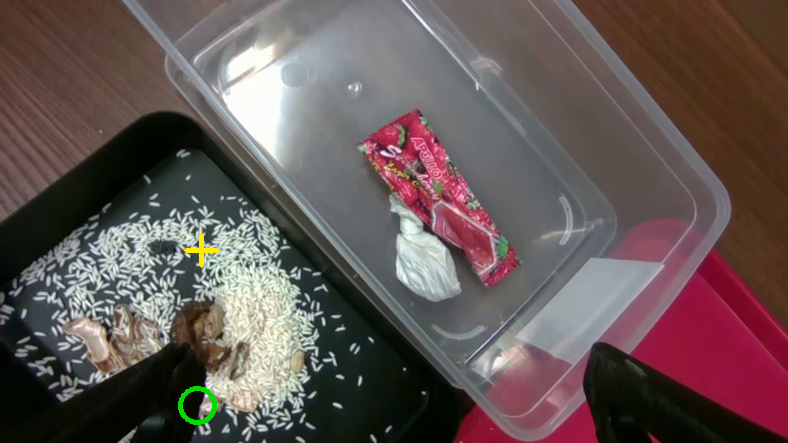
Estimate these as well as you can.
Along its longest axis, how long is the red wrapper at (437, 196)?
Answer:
Roughly 13.5cm.
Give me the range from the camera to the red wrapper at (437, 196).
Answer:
I'd estimate 27.7cm.
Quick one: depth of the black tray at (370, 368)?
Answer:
The black tray at (370, 368) sits about 27.5cm away.
